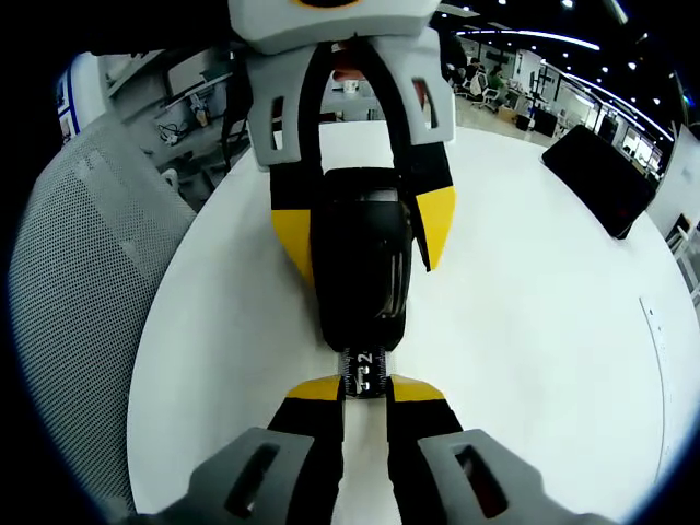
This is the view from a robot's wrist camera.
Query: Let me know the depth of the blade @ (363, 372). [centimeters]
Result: Approximately 11.7 centimeters.
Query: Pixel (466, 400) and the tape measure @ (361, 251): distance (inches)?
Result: Close to 4.3 inches.
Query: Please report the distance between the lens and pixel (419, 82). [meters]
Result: Roughly 0.078 meters.
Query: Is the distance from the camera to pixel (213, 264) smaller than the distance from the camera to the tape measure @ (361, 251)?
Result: No.
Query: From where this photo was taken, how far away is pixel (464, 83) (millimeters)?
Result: The depth is 3301 millimeters.
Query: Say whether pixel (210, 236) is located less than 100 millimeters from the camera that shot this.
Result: No.
